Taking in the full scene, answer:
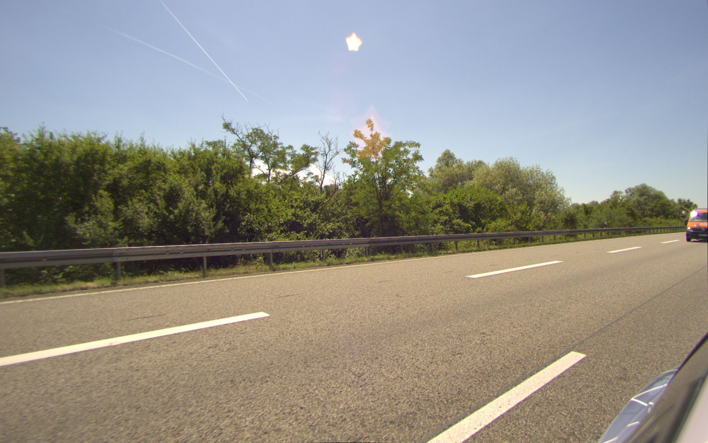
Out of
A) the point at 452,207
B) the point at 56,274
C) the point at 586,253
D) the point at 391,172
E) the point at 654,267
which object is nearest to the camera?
the point at 56,274

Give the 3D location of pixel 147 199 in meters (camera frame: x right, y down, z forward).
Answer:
(-6.84, -0.59, 12.39)

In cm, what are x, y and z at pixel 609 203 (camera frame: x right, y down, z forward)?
(3346, -176, 4712)

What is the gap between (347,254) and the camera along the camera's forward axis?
1511 cm

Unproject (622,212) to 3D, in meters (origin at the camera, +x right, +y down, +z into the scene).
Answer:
(33.70, -0.52, 45.13)

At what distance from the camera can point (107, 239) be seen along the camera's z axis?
34.0 feet

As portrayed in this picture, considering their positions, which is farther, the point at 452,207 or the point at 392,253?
the point at 452,207

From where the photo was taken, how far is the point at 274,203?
16711 mm

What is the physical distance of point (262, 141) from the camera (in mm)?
24646

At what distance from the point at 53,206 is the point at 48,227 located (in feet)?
3.19

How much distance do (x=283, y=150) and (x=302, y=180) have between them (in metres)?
5.04

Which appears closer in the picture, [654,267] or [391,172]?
[654,267]

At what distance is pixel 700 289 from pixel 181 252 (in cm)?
1174

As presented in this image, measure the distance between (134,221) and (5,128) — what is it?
221 inches

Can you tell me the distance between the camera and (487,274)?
960cm

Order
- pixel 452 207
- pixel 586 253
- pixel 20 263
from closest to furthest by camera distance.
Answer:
pixel 20 263, pixel 586 253, pixel 452 207

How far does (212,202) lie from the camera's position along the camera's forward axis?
12.7m

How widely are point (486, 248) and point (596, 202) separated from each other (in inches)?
1364

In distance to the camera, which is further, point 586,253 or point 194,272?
point 586,253

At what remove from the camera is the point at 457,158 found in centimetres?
5335

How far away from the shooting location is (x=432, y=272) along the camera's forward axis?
1006cm

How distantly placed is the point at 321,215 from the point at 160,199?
738 cm

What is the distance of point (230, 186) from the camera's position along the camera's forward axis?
12.6m
